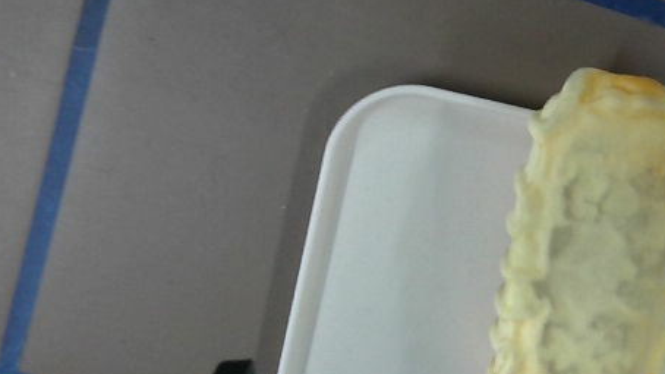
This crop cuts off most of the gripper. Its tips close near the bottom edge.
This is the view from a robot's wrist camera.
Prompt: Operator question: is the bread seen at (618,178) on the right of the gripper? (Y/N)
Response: Y.

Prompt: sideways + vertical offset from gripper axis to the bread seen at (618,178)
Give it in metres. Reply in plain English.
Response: To center the bread seen at (618,178) on the tool axis, the gripper moves 0.059 m to the right and 0.032 m up.

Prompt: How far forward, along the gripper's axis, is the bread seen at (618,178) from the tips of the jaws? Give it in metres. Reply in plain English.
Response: The remaining forward travel before the fingers are even with the bread seen at (618,178) is 0.076 m.

